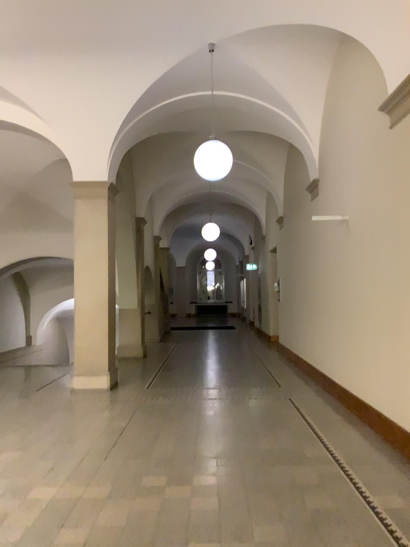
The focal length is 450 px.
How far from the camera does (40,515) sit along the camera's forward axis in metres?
3.02

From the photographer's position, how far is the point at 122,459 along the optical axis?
398cm

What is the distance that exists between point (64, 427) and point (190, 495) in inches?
81.1

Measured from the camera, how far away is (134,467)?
379 centimetres

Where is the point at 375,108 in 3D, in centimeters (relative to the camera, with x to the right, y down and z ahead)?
(175, -162, 462)

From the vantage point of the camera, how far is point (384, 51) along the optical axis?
411 centimetres

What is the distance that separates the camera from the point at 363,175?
498 cm

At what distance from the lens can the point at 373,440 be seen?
4.47m

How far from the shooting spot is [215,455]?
4.06 metres

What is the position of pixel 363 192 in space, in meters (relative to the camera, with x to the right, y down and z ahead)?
(1.75, -0.83, 4.98)

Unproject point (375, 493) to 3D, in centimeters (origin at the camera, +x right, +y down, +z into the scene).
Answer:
(125, 165, 331)

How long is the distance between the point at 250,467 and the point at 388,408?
1.91 m

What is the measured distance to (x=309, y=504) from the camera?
3154 millimetres

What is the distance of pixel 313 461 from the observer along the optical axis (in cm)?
391
